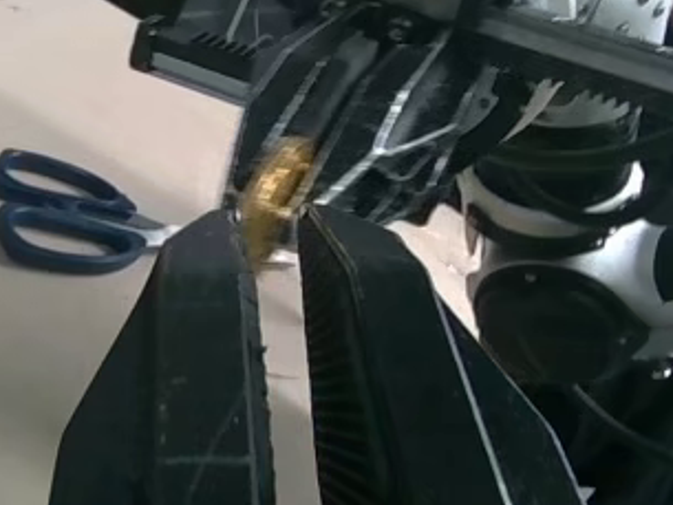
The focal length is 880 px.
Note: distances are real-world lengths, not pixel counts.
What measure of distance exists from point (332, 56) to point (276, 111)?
0.018 m

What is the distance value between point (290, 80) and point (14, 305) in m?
0.239

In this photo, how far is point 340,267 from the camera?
0.082 m

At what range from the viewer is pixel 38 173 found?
16.76 inches

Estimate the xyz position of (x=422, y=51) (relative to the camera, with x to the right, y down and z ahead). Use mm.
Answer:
(16, -38, 164)

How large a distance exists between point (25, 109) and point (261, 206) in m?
0.402

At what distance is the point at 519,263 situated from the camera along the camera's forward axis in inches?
13.74

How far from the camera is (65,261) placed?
0.377m

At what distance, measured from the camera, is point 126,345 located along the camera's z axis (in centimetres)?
7.1

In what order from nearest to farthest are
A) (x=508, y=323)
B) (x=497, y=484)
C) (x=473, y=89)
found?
1. (x=497, y=484)
2. (x=473, y=89)
3. (x=508, y=323)

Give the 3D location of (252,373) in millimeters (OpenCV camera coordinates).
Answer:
(-7, 9, 68)

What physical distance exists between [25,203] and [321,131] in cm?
30.0

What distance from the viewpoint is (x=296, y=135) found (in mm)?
134

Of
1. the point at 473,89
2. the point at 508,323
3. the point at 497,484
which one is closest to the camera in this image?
the point at 497,484

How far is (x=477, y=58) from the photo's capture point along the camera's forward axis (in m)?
0.175

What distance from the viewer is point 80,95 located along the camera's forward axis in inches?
20.31

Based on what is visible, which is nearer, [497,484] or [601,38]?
[497,484]

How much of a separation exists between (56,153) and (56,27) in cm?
16.3

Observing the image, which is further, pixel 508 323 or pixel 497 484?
pixel 508 323

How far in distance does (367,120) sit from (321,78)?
0.45 inches

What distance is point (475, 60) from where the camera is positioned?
6.90 inches

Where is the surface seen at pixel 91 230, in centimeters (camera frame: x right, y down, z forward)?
(-11.8, -1.0, 40.5)
